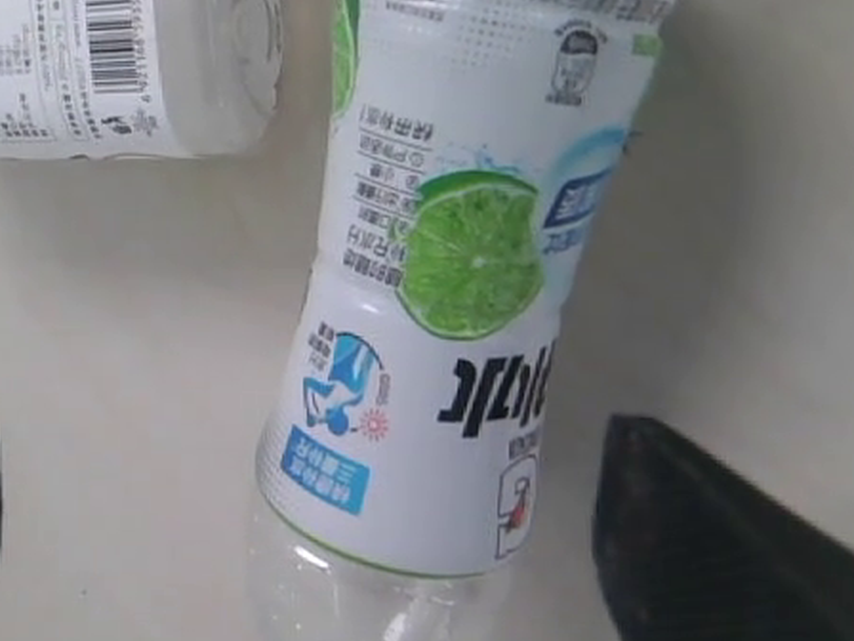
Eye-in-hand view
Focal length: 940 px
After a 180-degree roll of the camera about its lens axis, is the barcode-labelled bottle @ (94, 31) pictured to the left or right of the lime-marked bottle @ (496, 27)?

Right

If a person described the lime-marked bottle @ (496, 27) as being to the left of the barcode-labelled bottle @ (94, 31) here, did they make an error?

Yes

